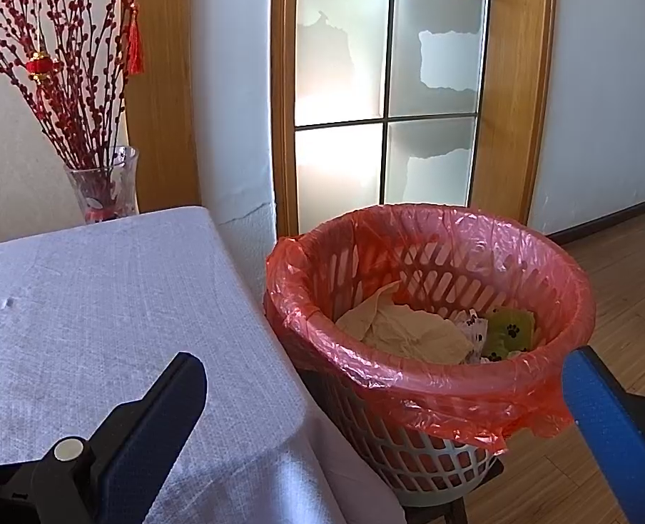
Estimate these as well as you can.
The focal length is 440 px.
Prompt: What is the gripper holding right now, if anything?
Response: The gripper isn't holding anything.

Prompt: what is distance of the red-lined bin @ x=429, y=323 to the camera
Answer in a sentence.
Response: In this image, the depth of the red-lined bin @ x=429, y=323 is roughly 45.4 cm.

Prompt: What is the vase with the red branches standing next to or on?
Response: The vase is at the far end of the cloth-covered table.

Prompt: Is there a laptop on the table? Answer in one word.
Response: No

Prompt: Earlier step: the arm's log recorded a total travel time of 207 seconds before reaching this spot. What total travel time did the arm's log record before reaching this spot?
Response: The log recorded a total travel time of 207 seconds.

